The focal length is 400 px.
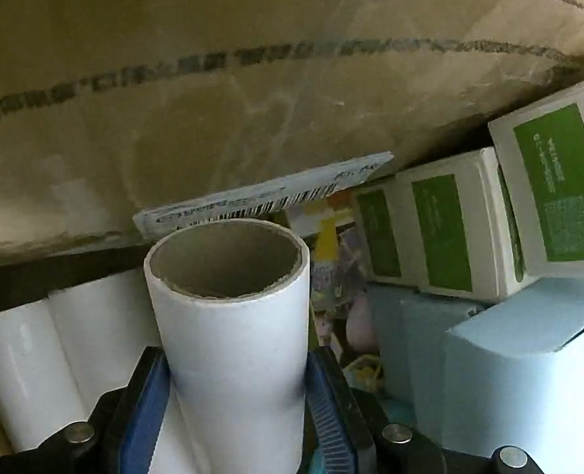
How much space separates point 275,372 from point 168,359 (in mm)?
30

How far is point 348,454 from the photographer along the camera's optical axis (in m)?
0.074

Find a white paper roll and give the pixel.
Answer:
(232, 360)

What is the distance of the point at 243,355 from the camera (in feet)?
0.299

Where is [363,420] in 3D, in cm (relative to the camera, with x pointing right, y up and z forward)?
(1.7, -4.1, 8.3)

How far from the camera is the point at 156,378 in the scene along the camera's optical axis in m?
0.096

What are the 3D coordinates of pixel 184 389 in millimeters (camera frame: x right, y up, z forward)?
(-29, -42, 102)

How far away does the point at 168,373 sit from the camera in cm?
10.6

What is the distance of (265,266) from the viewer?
120mm

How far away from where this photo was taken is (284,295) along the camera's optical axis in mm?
91

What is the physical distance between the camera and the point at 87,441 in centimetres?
6.6

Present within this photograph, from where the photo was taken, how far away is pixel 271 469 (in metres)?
0.115

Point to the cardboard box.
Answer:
(122,47)
